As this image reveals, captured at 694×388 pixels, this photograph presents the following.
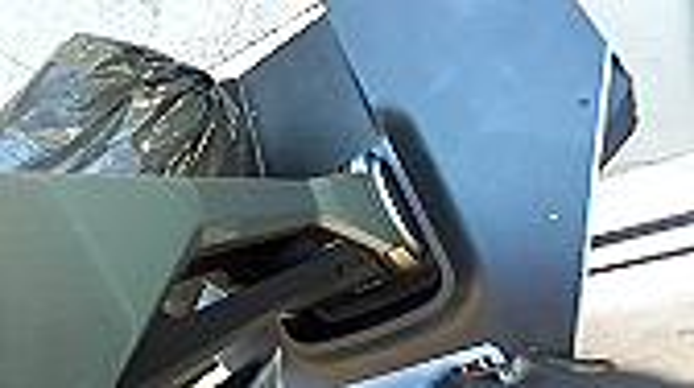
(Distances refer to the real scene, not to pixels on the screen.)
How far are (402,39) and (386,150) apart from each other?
150 millimetres

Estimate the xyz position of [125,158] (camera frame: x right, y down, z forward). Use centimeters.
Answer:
(-18.0, -2.9, 30.5)

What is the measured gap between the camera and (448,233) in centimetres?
38.3

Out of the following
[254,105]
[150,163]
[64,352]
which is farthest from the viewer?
[254,105]

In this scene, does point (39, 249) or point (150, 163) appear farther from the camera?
point (150, 163)

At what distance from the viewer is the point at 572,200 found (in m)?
0.349

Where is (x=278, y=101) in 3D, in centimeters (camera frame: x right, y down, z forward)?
(-10.0, -13.9, 55.5)

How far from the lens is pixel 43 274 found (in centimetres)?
10.4

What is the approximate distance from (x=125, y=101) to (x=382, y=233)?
0.791 ft

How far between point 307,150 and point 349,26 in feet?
0.550

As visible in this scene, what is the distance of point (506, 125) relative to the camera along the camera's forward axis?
383mm

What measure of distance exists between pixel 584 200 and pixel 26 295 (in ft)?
1.290

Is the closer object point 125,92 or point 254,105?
point 125,92

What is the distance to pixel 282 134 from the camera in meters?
0.539

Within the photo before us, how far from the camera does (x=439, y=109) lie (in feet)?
1.352

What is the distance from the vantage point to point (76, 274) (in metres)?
0.113

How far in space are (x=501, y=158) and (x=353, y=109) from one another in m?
0.197

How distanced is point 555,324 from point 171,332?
331mm

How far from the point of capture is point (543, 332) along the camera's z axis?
1.126ft

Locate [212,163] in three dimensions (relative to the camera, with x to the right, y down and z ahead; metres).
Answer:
(-0.127, -0.030, 0.355)

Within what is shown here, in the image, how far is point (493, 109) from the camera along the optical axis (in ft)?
1.284

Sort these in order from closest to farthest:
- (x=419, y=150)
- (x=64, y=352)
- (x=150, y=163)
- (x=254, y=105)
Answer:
1. (x=64, y=352)
2. (x=150, y=163)
3. (x=419, y=150)
4. (x=254, y=105)

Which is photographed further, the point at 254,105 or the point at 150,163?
the point at 254,105
